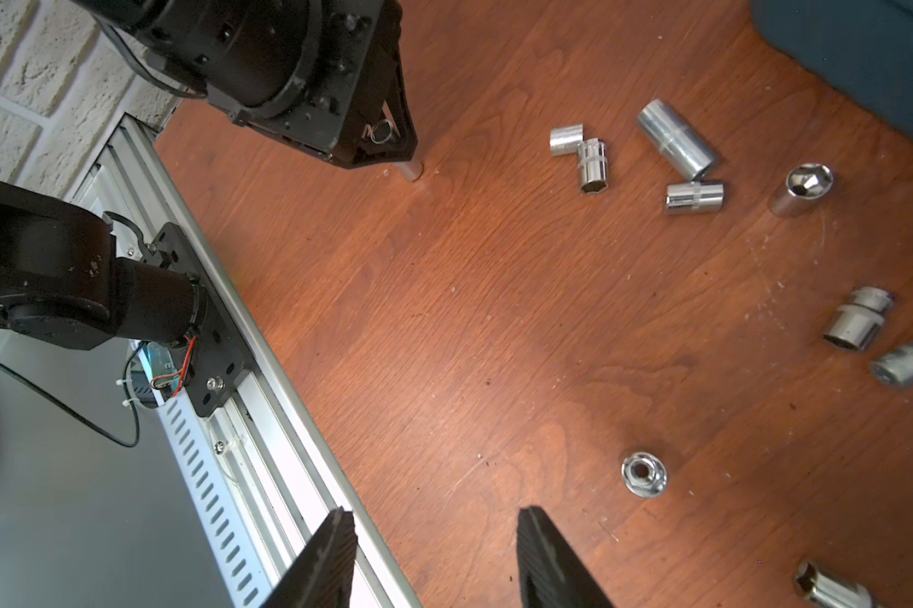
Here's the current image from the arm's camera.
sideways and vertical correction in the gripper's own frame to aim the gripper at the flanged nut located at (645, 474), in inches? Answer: Shift 3.9 inches to the right and 2.2 inches down.
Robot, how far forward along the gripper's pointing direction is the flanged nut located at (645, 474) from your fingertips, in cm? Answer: Estimated 7.1 centimetres.
